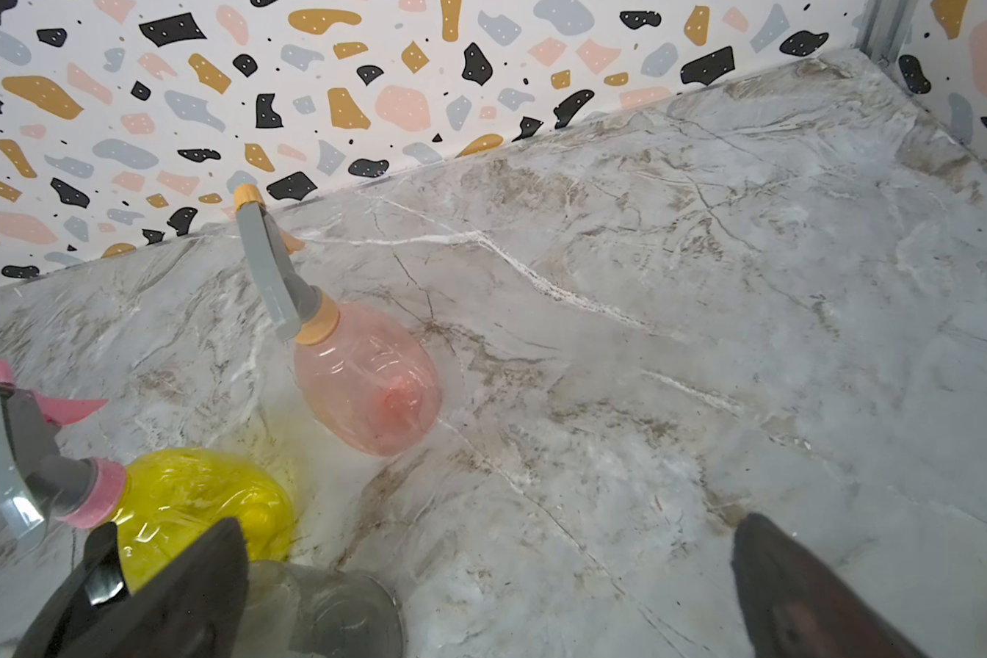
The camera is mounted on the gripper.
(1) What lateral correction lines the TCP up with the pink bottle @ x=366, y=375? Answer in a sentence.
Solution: Relative to the jaws, the side-to-side position of the pink bottle @ x=366, y=375 is 3.3 in to the left.
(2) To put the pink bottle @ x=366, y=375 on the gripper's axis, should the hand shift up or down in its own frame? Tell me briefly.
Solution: The gripper should go down.
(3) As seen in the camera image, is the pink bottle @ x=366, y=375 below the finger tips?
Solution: No.
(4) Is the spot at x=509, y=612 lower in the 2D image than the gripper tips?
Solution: Yes.
